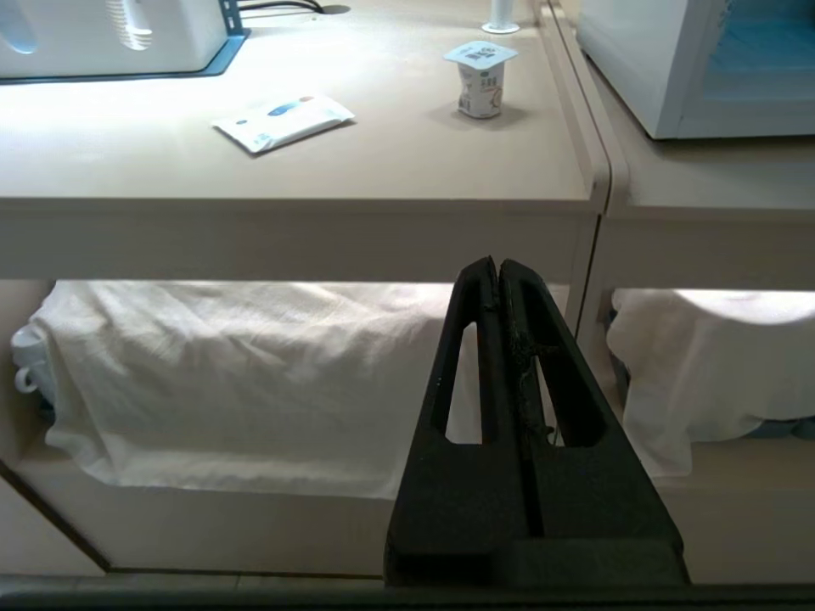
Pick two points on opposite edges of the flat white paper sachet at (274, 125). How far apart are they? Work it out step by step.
Actual span ≈ 12.2 cm
Edge pixels: (232, 138), (343, 106)
Apparent span = √((343 − 232)² + (138 − 106)²) = 116 px
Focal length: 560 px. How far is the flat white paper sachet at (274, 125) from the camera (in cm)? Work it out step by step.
Distance = focal length × actual span / apparent span = 560 × 12.2 / 116 = 58.9 cm
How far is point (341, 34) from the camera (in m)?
0.83
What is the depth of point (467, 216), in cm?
49.3
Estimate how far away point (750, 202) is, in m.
0.48
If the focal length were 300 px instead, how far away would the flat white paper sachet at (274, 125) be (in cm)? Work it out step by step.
Distance = focal length × actual span / apparent span = 300 × 12.2 / 116 = 31.6 cm
